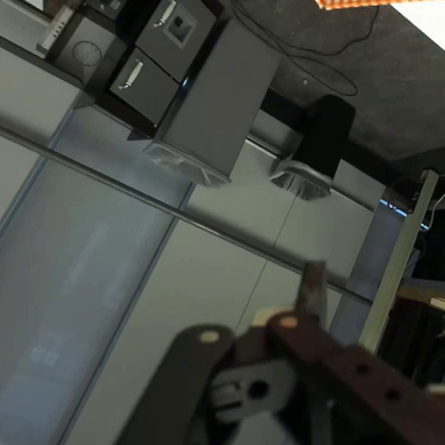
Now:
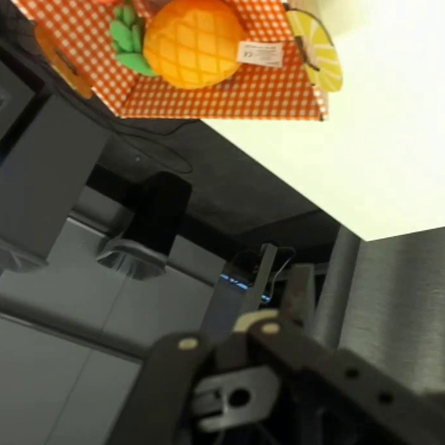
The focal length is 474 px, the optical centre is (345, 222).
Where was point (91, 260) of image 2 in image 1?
[265, 179]
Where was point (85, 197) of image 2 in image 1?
[259, 120]
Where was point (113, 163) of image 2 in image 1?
[283, 87]
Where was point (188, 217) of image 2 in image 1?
[350, 142]
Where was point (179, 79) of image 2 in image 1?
out of view
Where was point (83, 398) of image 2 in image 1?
[260, 302]
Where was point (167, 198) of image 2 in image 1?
[332, 121]
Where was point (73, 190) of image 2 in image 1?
[250, 113]
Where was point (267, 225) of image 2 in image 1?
[429, 151]
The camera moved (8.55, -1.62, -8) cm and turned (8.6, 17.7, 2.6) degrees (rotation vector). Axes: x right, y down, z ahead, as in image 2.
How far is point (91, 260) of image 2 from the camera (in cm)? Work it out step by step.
Match in image 1: (265, 179)
Lens distortion: small
Without the rotation = (265, 179) rotated by (-8.6, -17.7, -2.6) degrees = (100, 258)
Disparity in x = 100 - 91 = 9 px, too small to triangulate
Depth ≈ 257.6 cm
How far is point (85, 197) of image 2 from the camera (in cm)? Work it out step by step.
Match in image 1: (259, 120)
Lens distortion: small
Without the rotation = (259, 120) rotated by (-8.6, -17.7, -2.6) degrees = (93, 194)
Disparity in x = 93 - 85 = 8 px, too small to triangulate
Depth ≈ 263.6 cm
